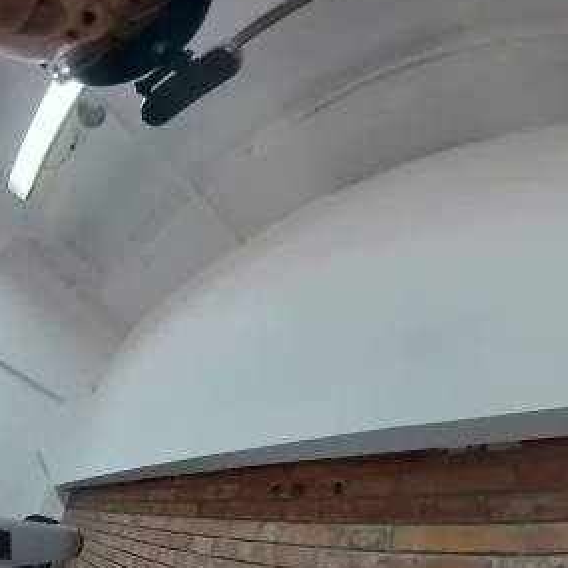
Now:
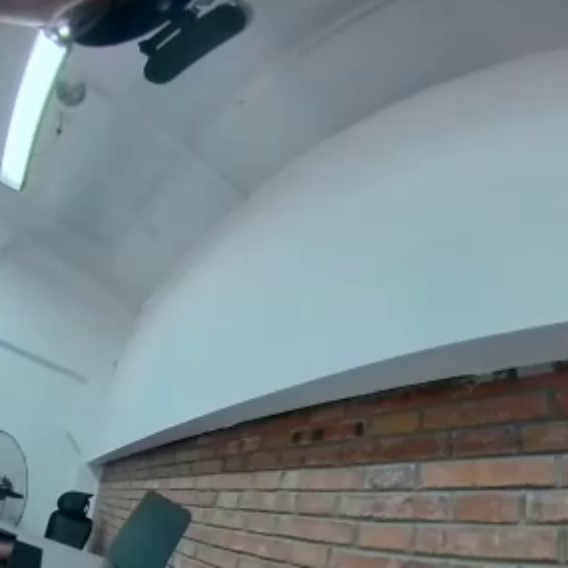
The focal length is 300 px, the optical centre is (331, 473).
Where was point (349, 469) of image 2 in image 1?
[327, 526]
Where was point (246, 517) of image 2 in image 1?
[220, 564]
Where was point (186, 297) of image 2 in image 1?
[173, 334]
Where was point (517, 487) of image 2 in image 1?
[484, 553]
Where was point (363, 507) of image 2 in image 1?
[339, 564]
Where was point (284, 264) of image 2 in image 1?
[275, 319]
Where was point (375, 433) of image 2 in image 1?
[353, 494]
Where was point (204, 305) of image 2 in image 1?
[191, 346]
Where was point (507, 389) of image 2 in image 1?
[477, 462]
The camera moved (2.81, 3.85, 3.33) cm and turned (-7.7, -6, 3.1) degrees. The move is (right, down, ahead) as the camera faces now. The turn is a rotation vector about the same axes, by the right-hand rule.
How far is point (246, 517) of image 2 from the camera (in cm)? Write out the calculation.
Same point in image 1: (220, 564)
Lens distortion: too large to triangulate
Depth by eye ≈ 82.7 cm
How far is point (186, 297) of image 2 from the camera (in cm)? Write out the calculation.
Same point in image 1: (173, 334)
Lens distortion: too large to triangulate
Depth by eye ≈ 151.7 cm
